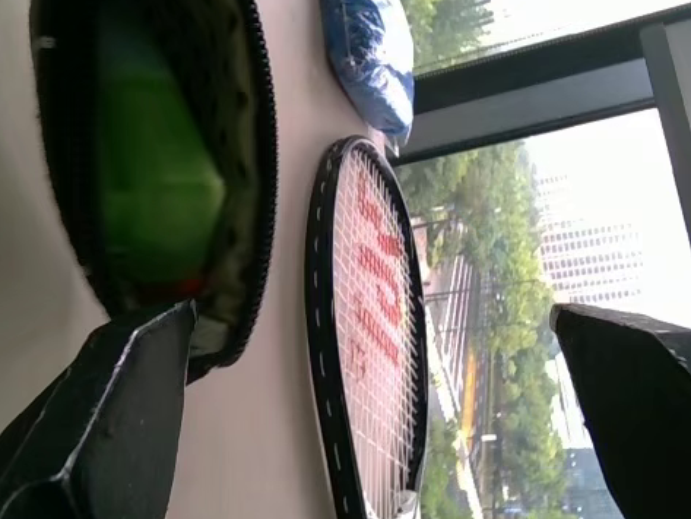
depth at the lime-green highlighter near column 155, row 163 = 14 centimeters
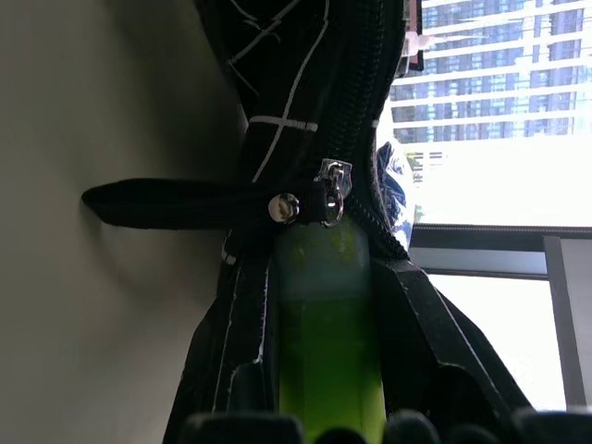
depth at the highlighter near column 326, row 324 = 8 centimeters
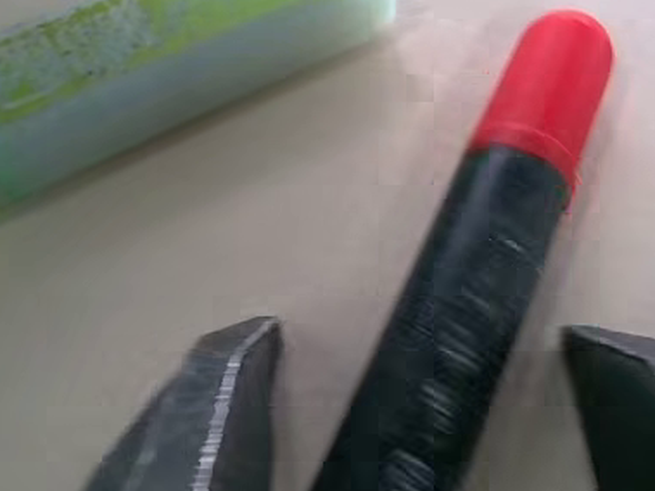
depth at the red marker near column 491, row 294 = 9 centimeters
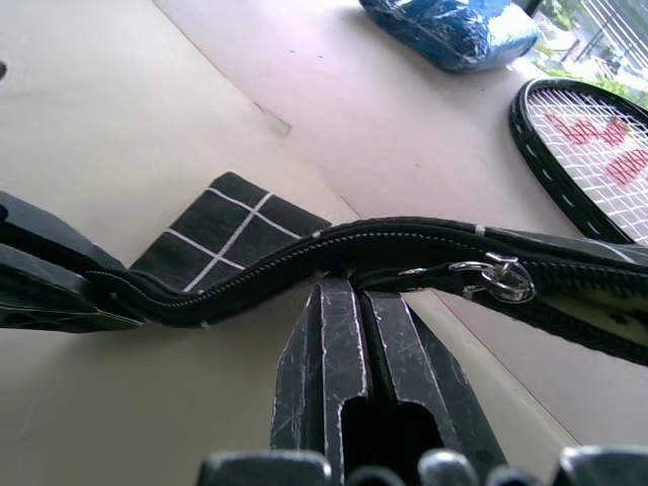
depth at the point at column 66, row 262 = 13 centimeters
